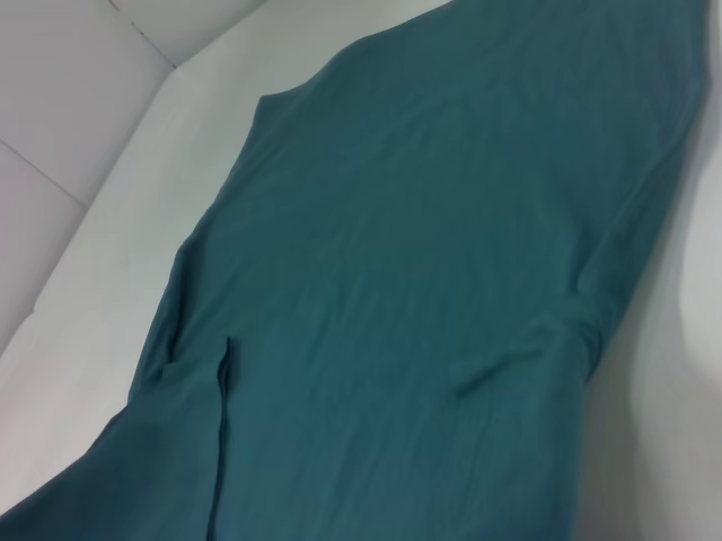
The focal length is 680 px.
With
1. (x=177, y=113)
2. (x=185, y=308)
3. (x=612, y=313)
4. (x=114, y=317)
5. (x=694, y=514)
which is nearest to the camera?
(x=694, y=514)

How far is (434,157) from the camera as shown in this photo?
52.7 centimetres

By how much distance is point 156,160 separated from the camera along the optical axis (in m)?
1.040

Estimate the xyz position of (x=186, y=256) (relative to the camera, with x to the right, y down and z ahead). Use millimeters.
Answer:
(-188, -18, 712)

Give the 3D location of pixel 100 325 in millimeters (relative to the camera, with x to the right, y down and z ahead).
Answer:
(-300, 58, 773)

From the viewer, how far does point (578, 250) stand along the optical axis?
1.217ft

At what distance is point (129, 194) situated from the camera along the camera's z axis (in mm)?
1024

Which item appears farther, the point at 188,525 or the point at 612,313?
the point at 188,525

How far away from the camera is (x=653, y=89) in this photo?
1.362ft

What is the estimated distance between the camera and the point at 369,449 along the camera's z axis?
382mm

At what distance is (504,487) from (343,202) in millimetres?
320

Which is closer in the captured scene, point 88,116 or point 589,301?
point 589,301

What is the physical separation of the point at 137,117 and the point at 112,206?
0.980ft

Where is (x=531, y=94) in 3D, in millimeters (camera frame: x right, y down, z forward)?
(118, -129, 494)

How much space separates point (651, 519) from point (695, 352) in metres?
0.075

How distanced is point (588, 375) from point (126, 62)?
1183mm

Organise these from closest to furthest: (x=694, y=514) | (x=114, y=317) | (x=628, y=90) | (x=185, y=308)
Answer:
(x=694, y=514) → (x=628, y=90) → (x=185, y=308) → (x=114, y=317)

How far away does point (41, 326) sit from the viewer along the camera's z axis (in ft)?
2.969

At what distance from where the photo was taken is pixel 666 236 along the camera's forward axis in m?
0.347

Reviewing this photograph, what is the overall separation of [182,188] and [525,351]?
63.5 centimetres

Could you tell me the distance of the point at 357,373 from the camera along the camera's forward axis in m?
0.427

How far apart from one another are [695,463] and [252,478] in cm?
26.2

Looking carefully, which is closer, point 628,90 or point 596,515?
point 596,515
